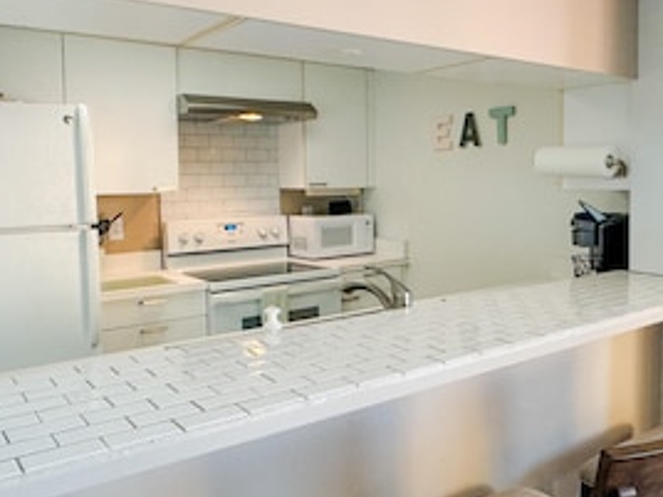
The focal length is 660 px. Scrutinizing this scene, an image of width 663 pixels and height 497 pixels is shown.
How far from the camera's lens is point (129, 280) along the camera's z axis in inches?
133

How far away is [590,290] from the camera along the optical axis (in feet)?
6.22

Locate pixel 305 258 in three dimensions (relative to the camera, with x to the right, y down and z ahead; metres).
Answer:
(-0.14, 0.05, 3.77)

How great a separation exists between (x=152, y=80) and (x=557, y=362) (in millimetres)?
2273

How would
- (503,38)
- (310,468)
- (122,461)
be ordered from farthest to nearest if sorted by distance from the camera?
(503,38)
(310,468)
(122,461)

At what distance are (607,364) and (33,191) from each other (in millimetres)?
2068

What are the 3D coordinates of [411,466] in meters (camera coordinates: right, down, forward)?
(0.19, 0.51, 1.57)

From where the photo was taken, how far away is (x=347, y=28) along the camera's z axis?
4.72 ft

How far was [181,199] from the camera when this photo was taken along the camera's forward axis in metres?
3.67

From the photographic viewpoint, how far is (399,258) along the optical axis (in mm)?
3746

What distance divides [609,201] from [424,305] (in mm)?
1102

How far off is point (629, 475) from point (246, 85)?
2.88 m

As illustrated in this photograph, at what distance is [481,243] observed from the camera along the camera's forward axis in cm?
317

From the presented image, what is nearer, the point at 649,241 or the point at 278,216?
the point at 649,241

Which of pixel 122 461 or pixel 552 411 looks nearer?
pixel 122 461

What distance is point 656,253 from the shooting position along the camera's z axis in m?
2.09

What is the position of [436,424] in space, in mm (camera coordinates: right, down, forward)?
(258, 420, 1597)

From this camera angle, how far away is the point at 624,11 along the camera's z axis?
6.73ft

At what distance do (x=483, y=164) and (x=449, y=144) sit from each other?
270 millimetres

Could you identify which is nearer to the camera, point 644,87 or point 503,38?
point 503,38

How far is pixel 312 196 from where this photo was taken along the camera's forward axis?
13.3 feet

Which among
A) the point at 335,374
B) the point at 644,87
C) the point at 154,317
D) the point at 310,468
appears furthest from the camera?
the point at 154,317

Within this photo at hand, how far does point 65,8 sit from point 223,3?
30cm
